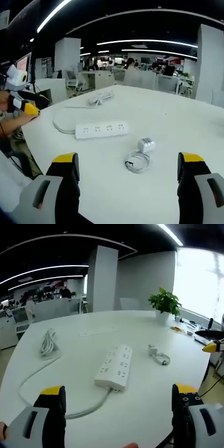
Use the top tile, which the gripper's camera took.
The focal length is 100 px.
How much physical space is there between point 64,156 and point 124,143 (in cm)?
27.2

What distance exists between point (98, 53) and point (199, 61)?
16.146ft

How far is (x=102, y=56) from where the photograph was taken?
4951 millimetres

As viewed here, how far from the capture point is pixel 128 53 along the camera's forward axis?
190.28 inches

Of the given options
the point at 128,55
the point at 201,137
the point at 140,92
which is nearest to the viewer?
the point at 201,137

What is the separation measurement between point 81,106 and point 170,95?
2.724ft

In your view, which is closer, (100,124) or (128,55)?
(100,124)

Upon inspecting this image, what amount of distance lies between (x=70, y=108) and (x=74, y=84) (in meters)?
2.843

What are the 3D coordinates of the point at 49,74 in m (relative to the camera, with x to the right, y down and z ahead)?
(-3.120, -1.754, 4.083)

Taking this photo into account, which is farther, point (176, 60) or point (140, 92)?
point (176, 60)

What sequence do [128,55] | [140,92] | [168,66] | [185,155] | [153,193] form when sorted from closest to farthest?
1. [185,155]
2. [153,193]
3. [140,92]
4. [168,66]
5. [128,55]

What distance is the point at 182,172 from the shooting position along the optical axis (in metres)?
0.061

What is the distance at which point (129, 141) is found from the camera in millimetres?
350

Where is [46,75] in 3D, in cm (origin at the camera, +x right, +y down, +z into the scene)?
(-325.4, -171.3, 405.7)

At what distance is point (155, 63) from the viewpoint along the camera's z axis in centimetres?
437.3

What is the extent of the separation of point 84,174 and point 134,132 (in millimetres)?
251

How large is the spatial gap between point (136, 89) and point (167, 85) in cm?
101.2

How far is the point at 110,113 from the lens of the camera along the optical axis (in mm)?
560

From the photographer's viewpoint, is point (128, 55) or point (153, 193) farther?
point (128, 55)

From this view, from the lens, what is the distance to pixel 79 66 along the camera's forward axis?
385.0 centimetres

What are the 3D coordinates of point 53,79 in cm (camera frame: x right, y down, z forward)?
(-151.5, -79.4, 219.7)

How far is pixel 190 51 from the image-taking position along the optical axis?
3.227 m

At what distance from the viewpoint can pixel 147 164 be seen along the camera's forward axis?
0.250m
